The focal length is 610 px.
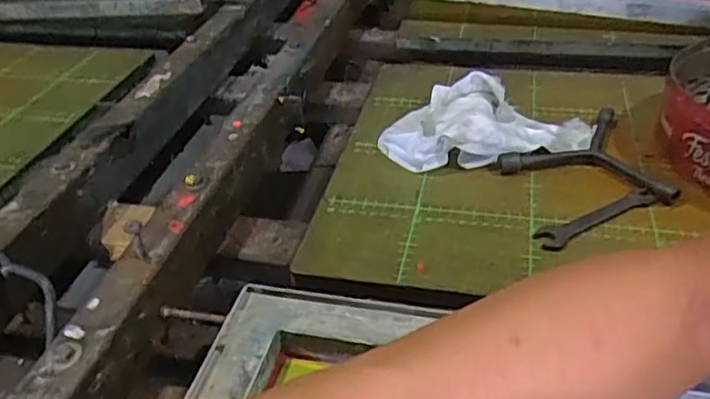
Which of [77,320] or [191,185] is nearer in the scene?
[77,320]

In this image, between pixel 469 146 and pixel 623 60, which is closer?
pixel 469 146

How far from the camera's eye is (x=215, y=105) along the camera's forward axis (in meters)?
0.813

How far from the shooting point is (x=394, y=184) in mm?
601

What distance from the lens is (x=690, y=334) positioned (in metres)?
0.318

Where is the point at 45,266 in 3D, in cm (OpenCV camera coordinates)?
(-26.7, 5.8, 53.2)

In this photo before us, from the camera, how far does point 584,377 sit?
12.72 inches

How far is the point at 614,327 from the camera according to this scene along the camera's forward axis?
329 millimetres

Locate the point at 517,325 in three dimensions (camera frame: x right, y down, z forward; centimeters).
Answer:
(8.9, 6.9, 33.5)

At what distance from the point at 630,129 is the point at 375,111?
28.0 centimetres

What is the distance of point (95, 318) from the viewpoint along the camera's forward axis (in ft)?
1.392

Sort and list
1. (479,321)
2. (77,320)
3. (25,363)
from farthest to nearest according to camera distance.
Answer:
(25,363), (77,320), (479,321)

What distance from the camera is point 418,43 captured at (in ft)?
2.797

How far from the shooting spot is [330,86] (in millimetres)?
776

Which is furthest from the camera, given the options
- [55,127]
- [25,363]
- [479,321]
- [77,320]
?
[55,127]

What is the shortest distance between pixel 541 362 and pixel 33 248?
0.425 meters

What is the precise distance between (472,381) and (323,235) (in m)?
0.240

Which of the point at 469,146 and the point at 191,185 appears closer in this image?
the point at 191,185

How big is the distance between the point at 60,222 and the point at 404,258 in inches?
11.88

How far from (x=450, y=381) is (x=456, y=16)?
678 mm

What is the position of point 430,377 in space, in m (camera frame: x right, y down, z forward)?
(0.040, 0.094, 0.321)

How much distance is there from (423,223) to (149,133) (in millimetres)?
322

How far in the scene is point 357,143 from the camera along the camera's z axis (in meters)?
0.646
